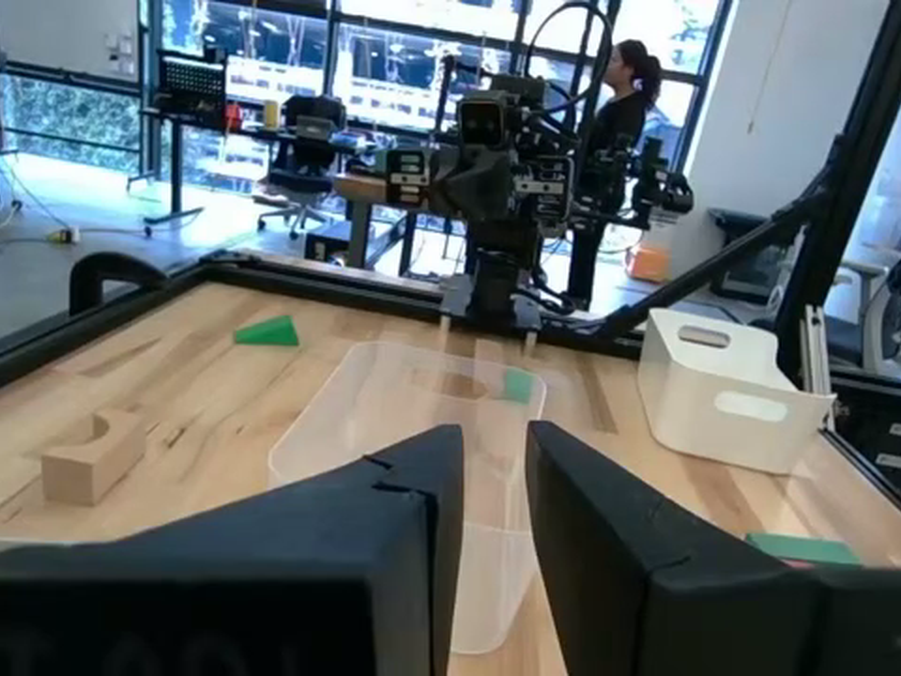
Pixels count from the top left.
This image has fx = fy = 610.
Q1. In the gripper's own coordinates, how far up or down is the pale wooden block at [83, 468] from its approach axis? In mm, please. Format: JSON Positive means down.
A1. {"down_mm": 130}

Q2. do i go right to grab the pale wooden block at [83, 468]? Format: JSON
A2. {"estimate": false}

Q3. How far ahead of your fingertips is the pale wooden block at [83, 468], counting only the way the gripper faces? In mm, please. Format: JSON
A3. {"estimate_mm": 203}

